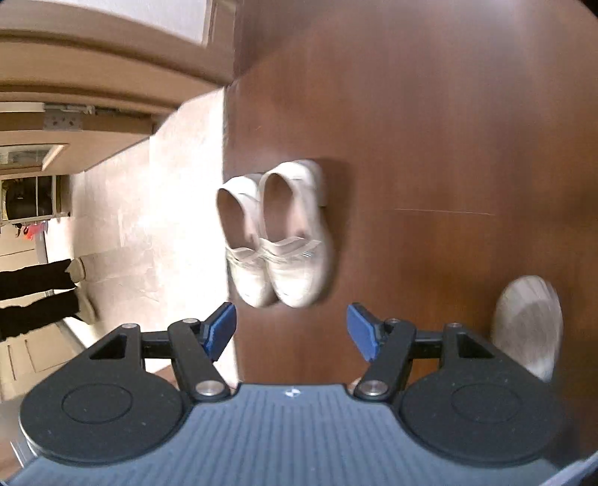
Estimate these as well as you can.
**Question:** Give me the depth of the spot at (441, 200). [millimetres] Tell me briefly.
**Answer:** Its depth is about 348 millimetres.

**Question:** In the actual world, the spot at (393, 215) is how far from the spot at (337, 242) (millimetres)? Tell me briefly.
**Answer:** The distance is about 97 millimetres.

**Question:** Checking: how far is the spot at (318, 217) from my camera right now (millimetres)? Tell me briefly.
**Answer:** It's 406 millimetres away.

**Question:** Depth estimate for the spot at (393, 215), please. [millimetres] Tell me briefly.
**Answer:** Roughly 386 millimetres from the viewpoint.

**Question:** Measure the straight-line distance from the spot at (442, 320) to the spot at (239, 196). [millimetres] Tell me briefly.
**Answer:** Close to 367 millimetres.

**Question:** For this image, determine the depth of the spot at (442, 320). [millimetres] Tell me briefly.
**Answer:** 370 millimetres or so.

**Question:** Tell me the distance from the viewpoint to the spot at (373, 17). [millimetres] Tell me briefly.
**Answer:** About 329 millimetres from the camera.

**Question:** Estimate how far from the lens the spot at (337, 242) is. [millimetres] Tell me briefly.
**Answer:** Approximately 432 millimetres.

